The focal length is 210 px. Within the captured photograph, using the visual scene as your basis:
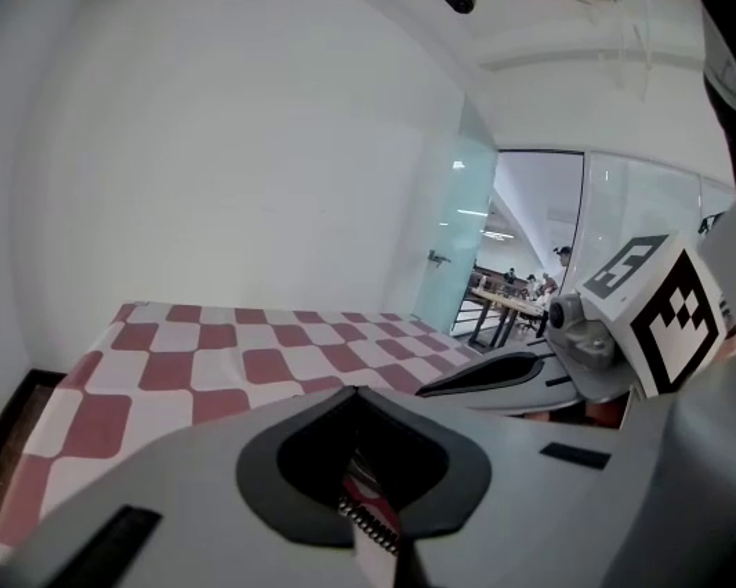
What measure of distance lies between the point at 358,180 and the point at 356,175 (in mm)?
24

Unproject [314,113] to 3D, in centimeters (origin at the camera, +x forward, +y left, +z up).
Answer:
(77.8, 24.7, 86.0)

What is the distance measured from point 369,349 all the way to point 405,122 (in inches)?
54.79

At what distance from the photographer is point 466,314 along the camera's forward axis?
3.08 metres

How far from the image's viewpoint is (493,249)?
3192 mm

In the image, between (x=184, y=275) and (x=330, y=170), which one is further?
(x=330, y=170)

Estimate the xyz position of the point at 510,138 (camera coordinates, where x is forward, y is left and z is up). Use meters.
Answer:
(1.576, -1.460, 1.544)

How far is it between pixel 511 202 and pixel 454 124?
1.77m

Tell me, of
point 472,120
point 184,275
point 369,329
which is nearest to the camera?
point 369,329

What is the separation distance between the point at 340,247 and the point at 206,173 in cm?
74.7

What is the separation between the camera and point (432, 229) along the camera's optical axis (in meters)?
1.49

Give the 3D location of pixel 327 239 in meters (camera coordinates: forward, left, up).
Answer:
(1.077, 0.213, 0.293)

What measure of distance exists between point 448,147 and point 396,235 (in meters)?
0.84

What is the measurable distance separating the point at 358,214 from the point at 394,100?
0.78 m

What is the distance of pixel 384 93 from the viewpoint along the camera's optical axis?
36.61 inches

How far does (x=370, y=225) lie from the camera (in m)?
1.21

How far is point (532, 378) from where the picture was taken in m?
0.10

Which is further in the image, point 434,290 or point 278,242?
point 434,290

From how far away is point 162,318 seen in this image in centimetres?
28.5

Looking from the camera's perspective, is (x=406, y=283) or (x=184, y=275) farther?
(x=406, y=283)

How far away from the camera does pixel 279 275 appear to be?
98.0 cm

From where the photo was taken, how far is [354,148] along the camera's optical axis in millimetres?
969

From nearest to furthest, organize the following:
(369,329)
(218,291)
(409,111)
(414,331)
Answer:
1. (369,329)
2. (414,331)
3. (218,291)
4. (409,111)
